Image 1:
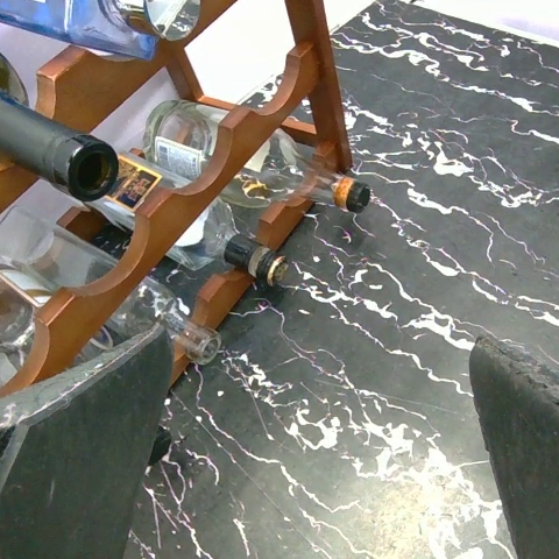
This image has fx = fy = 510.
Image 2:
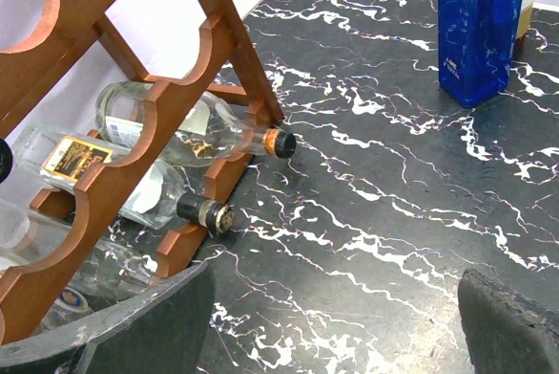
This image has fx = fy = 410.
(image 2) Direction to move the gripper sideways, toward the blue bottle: right.
